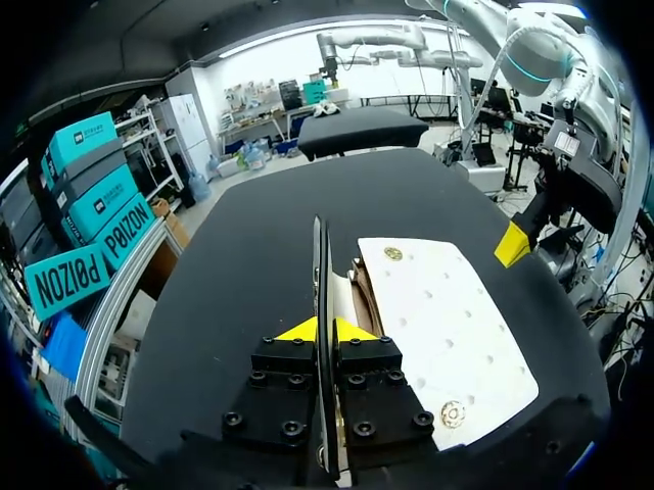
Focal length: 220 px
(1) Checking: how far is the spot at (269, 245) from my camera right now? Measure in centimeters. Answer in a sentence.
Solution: Along the camera's viewing axis, the spot at (269, 245) is 38.6 cm out.
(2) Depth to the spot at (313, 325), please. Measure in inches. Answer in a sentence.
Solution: Along the camera's viewing axis, the spot at (313, 325) is 4.2 in out.
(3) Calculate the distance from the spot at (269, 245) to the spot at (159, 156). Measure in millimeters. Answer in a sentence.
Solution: Taking depth into account, the spot at (269, 245) and the spot at (159, 156) are 3726 mm apart.
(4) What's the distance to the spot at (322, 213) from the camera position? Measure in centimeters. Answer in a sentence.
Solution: The spot at (322, 213) is at a depth of 43.0 cm.
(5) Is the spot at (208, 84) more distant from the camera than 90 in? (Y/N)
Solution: Y
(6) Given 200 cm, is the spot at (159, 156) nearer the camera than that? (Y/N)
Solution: N
